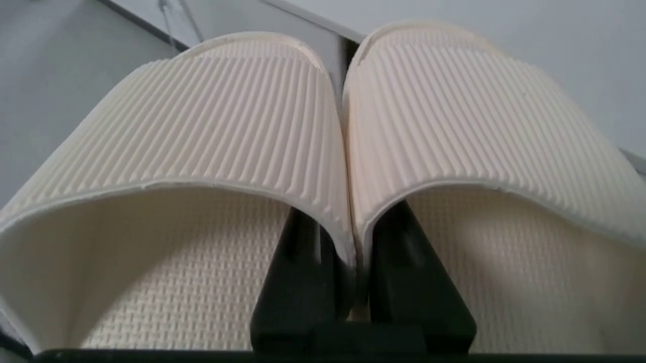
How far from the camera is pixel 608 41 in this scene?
0.29m
